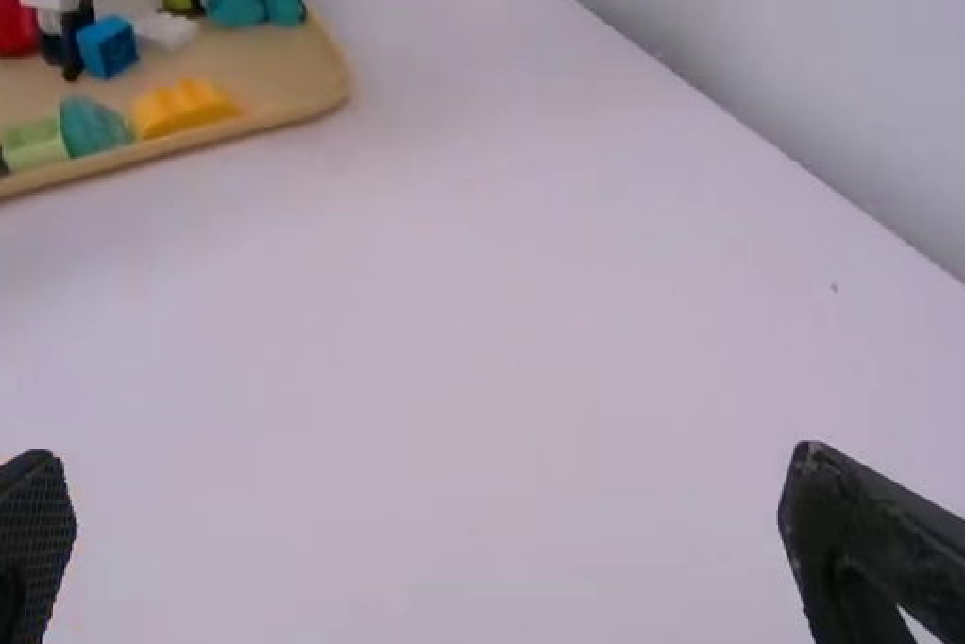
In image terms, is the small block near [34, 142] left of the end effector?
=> Yep.
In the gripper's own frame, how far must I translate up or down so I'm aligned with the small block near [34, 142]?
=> Down by 7.0 cm.
